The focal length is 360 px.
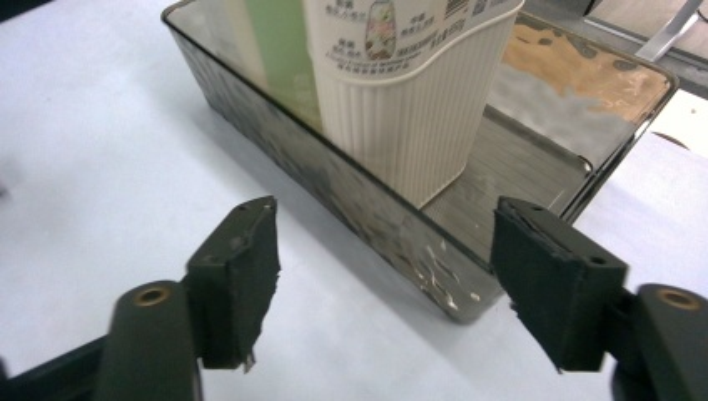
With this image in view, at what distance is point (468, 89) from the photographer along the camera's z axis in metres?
0.17

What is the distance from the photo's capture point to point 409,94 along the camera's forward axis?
14.3 cm

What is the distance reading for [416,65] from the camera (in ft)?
0.44

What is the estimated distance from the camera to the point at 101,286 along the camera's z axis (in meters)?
0.22

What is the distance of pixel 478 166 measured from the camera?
0.819 ft

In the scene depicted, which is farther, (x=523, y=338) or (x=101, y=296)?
(x=101, y=296)

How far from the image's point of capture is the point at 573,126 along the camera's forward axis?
23.8 centimetres

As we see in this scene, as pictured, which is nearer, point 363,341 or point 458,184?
point 363,341

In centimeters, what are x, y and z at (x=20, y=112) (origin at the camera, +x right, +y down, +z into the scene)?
(-27.8, -7.3, 30.1)

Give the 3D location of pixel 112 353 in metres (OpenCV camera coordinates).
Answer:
(-0.036, 0.023, 0.054)

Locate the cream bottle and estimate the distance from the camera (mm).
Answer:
(409, 101), 147 mm

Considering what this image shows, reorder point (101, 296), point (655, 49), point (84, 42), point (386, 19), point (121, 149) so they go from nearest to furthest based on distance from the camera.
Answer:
point (386, 19) → point (101, 296) → point (121, 149) → point (84, 42) → point (655, 49)

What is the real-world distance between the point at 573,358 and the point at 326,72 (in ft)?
0.38

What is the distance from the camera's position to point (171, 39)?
13.60 inches

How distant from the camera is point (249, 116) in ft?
0.75

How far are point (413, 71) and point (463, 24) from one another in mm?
27

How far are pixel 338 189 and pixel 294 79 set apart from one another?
0.197 feet

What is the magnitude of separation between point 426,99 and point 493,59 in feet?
0.15
